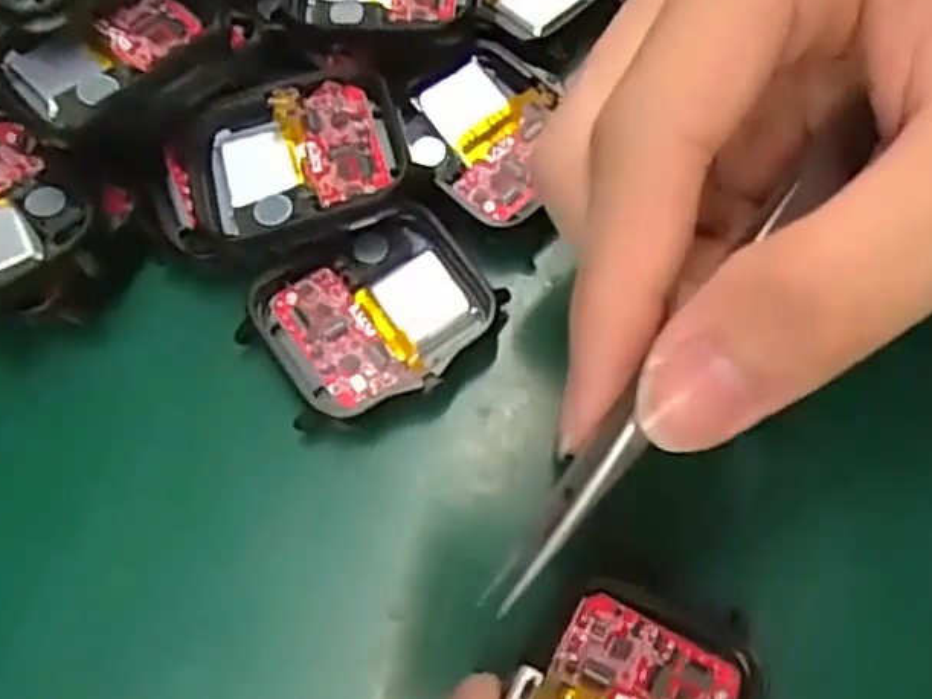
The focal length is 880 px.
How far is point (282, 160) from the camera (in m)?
0.177
